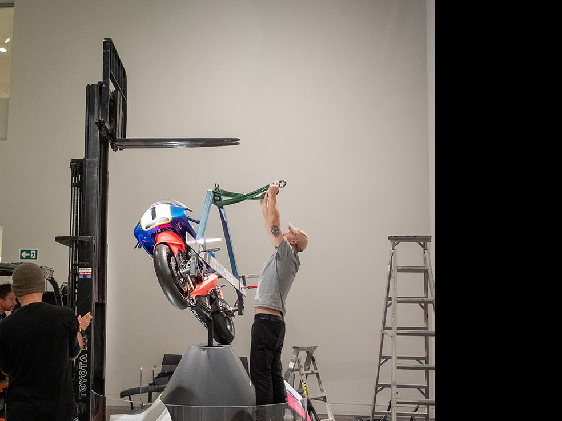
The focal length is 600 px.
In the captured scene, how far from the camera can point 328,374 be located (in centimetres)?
827

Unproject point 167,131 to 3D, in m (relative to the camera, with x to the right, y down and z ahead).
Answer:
(-1.64, -1.16, 8.67)

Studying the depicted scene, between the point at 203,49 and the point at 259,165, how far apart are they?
1.92 m

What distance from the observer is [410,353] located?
834 centimetres

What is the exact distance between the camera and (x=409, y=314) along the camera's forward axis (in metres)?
8.81

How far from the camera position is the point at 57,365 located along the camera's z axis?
10.1ft

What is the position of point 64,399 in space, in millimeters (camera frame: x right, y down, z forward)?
(-1170, 1034, 3090)

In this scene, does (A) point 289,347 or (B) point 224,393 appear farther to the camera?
(A) point 289,347

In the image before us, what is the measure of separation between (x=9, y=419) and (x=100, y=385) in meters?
1.91

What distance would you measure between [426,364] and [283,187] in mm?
3826

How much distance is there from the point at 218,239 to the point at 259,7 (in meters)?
4.84

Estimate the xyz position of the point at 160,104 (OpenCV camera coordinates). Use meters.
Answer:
(-1.75, -1.56, 8.69)

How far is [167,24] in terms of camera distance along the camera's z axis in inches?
349

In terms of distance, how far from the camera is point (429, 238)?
5.09 meters

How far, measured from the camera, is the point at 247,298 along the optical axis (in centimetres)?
847

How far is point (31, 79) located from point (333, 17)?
4.53 metres

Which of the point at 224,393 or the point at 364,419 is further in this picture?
the point at 364,419

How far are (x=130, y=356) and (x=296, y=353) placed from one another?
2.58 metres

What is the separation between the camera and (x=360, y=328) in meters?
8.39

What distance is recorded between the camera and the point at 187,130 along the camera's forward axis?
28.5 ft
